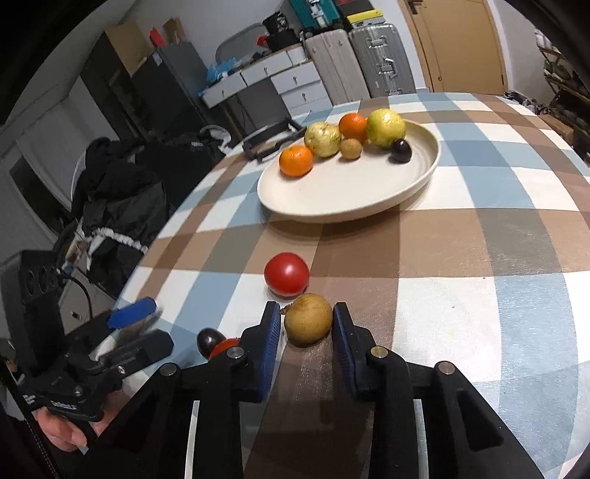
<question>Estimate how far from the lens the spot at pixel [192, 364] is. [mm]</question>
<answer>155 mm or so.</answer>
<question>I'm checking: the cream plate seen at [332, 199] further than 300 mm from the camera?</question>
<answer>nope</answer>
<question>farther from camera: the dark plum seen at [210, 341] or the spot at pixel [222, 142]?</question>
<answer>Looks like the spot at pixel [222, 142].</answer>
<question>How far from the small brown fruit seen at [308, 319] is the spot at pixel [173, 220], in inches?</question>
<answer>I get 15.0 in.</answer>
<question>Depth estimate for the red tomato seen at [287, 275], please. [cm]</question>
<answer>About 14.6 cm from the camera.</answer>
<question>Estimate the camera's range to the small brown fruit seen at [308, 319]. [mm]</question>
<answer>116 mm or so.</answer>
